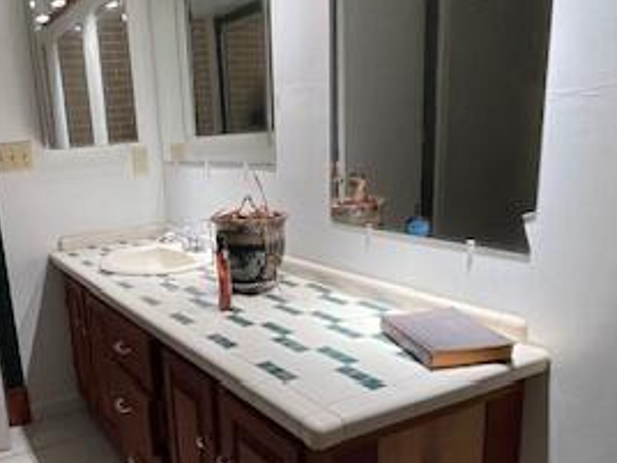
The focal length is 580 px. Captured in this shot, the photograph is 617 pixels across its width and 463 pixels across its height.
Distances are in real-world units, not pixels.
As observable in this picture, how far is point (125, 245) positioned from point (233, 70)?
921 mm

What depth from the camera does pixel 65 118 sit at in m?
2.37

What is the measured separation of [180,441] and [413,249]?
77cm

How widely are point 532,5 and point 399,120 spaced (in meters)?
0.37

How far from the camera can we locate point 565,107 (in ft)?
3.94

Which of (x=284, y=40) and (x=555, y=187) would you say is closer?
(x=555, y=187)

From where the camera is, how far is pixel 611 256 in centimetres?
115

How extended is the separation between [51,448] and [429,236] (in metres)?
1.78

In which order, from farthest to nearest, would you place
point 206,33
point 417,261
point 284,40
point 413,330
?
point 206,33 → point 284,40 → point 417,261 → point 413,330

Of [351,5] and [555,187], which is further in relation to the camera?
[351,5]

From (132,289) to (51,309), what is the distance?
3.11ft

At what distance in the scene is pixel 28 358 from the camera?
2399 millimetres

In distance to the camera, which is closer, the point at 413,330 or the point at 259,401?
the point at 259,401

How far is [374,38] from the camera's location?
1553 mm

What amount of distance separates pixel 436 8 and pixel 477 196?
0.42m

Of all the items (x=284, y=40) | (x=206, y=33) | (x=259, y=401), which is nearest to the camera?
(x=259, y=401)

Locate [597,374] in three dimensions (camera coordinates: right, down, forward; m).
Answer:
(0.51, 0.27, 1.18)

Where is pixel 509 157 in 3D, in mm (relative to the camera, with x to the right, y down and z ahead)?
(380, -137, 1299)

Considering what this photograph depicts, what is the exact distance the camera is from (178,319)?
4.72ft

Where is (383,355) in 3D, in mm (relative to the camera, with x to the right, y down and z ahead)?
(138, 265, 1240)

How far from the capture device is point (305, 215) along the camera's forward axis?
1838mm

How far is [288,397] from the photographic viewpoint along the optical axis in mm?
1024

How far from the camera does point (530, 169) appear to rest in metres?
1.26
